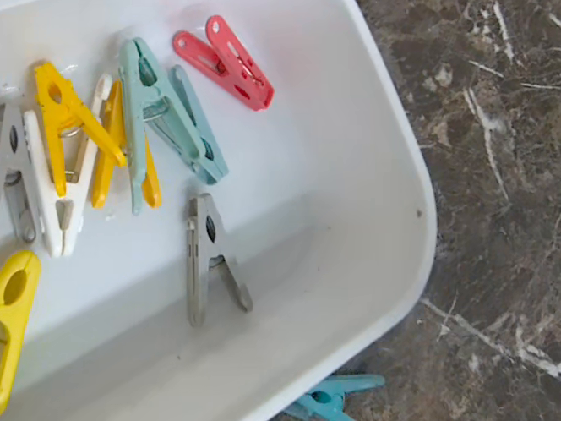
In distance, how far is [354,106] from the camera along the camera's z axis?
0.277 m

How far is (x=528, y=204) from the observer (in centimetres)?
41.1

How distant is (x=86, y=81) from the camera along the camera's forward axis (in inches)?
9.59

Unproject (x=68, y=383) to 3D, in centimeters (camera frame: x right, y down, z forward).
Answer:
(-8.9, 6.7, 23.1)

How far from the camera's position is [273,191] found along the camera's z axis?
0.298 meters

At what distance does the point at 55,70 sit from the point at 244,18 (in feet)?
0.337

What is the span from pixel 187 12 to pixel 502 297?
24.9cm

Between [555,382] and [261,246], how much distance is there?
0.218 meters

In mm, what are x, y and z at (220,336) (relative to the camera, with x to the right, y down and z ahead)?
(-30, 53, 269)

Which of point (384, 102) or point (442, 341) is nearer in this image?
point (384, 102)

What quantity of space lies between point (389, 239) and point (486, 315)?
0.128 metres

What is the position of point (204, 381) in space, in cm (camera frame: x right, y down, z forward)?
(-3.4, 6.6, 24.3)

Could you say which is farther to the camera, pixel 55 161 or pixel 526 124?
pixel 526 124

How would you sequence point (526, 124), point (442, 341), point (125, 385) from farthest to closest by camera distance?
1. point (526, 124)
2. point (442, 341)
3. point (125, 385)

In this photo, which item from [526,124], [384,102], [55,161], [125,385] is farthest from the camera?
[526,124]

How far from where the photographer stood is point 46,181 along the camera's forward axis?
0.716ft

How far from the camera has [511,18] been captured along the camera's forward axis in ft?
1.406

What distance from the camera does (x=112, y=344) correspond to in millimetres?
243

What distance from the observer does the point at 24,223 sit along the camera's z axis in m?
0.222

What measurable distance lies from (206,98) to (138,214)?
67 millimetres

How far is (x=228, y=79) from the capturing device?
278mm

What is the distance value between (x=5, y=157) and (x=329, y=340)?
0.476 ft

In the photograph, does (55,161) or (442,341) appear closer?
(55,161)
